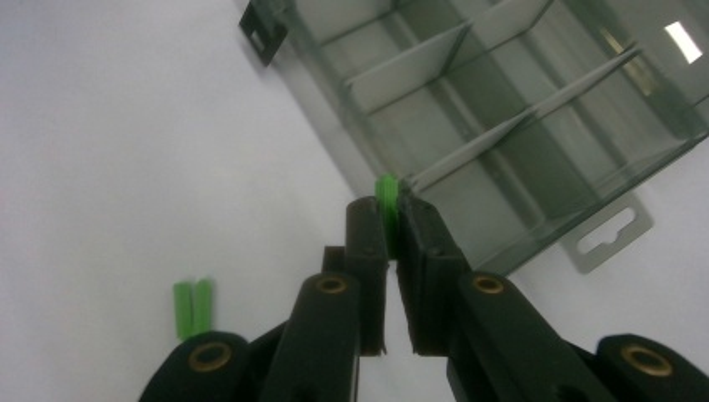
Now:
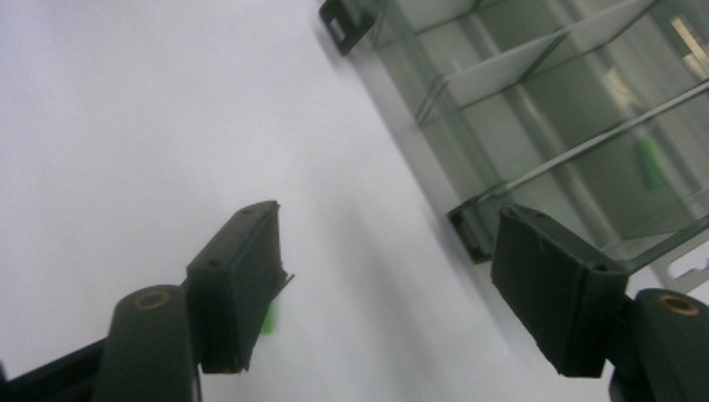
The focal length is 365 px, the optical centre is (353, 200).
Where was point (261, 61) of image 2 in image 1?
[189, 78]
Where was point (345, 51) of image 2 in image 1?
[267, 61]
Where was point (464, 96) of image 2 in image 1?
[377, 96]
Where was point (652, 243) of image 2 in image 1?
[564, 222]
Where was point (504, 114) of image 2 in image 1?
[429, 108]
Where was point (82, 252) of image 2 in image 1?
[25, 278]
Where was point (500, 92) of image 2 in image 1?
[425, 86]
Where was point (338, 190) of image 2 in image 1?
[270, 196]
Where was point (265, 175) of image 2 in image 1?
[198, 188]
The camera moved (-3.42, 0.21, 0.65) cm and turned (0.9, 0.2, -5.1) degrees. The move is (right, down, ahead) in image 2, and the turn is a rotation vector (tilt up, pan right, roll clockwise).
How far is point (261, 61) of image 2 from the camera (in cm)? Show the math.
Same point in image 1: (189, 78)
Lens distortion: small
Without the rotation = (189, 78) rotated by (-0.9, -0.2, 5.1) degrees = (200, 70)
Disparity in x = 200 - 261 = -61 px
Pixels from centre = 200 - 353 = -153 px
Depth = (focal length * move right - pixels from centre * move ahead) / disparity = (365 * (-3.42) - (-153) * 0.65) / (-61) = (-1248.3 - (-99.45)) / (-61) = -1148.85 / (-61) = 18.8 cm
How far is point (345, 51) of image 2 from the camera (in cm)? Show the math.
Same point in image 1: (267, 61)
Lens distortion: small
Without the rotation = (267, 61) rotated by (-0.9, -0.2, 5.1) degrees = (279, 60)
Disparity in x = 279 - 345 = -66 px
Pixels from centre = 279 - 353 = -74 px
Depth = (focal length * move right - pixels from centre * move ahead) / disparity = (365 * (-3.42) - (-74) * 0.65) / (-66) = (-1248.3 - (-48.1)) / (-66) = -1200.2 / (-66) = 18.2 cm
